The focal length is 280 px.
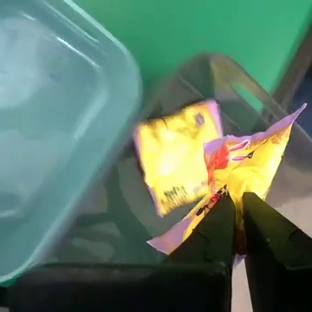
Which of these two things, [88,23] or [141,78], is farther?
[141,78]

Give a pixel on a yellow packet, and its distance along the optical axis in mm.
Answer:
(252, 165), 111 mm

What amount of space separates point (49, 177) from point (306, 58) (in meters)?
0.25

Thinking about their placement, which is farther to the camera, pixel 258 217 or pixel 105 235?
pixel 105 235

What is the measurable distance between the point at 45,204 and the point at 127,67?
114 mm

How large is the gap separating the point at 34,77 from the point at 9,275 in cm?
12.4

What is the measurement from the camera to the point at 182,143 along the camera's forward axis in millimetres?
216

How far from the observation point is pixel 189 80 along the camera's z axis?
0.23 meters

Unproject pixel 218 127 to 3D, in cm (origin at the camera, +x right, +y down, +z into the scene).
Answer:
(5.1, -2.3, 22.7)

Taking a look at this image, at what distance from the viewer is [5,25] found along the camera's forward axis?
19.0cm

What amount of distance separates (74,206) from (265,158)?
0.11m

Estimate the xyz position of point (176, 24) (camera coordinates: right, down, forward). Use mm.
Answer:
(16, -101, 216)

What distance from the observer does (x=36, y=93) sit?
20.4 centimetres

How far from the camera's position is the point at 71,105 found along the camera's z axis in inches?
8.33

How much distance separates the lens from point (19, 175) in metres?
0.21

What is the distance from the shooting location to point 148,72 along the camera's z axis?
220 mm

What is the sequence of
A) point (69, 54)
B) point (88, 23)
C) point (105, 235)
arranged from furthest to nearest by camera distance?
1. point (105, 235)
2. point (69, 54)
3. point (88, 23)

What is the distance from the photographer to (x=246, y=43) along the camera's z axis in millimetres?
234
